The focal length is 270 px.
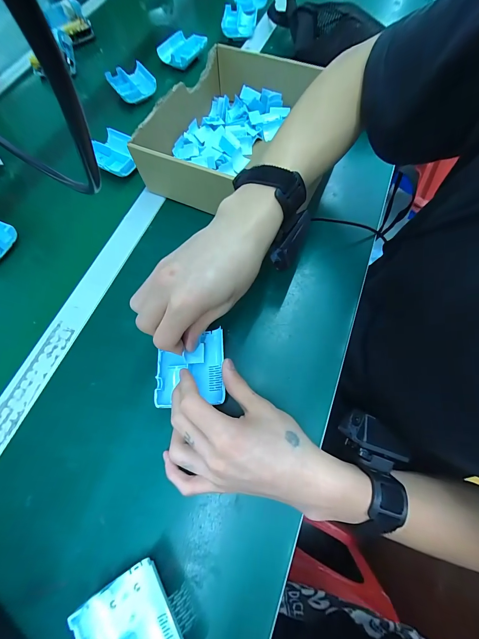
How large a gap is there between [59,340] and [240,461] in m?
0.256

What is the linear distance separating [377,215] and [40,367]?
0.488 m

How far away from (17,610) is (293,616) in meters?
0.346

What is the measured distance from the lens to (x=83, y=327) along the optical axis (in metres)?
0.320

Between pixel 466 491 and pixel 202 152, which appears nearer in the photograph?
pixel 466 491

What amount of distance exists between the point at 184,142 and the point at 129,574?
50.1 centimetres

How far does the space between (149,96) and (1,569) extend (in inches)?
26.00

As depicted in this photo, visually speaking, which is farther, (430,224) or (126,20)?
(126,20)

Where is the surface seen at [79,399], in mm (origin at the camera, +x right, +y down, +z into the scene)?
(-176, 88, 292)

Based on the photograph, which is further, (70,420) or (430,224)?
(70,420)

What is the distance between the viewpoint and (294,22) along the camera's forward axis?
0.463 metres

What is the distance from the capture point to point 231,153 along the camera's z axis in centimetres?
40.0

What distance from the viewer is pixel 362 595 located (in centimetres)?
50.3

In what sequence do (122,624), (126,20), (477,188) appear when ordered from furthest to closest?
1. (126,20)
2. (122,624)
3. (477,188)

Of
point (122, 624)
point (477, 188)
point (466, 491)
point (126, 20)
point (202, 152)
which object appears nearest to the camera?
point (477, 188)

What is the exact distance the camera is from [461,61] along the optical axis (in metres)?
0.179

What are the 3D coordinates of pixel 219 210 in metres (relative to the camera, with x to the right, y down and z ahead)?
(-0.017, -0.098, 0.238)

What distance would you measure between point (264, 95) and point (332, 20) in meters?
0.182

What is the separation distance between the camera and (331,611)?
0.382m

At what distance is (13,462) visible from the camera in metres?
0.270

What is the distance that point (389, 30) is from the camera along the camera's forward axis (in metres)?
0.237

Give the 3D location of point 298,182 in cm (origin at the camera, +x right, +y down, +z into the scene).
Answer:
(5.2, -12.0, 23.4)

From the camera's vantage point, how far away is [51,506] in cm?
25.6
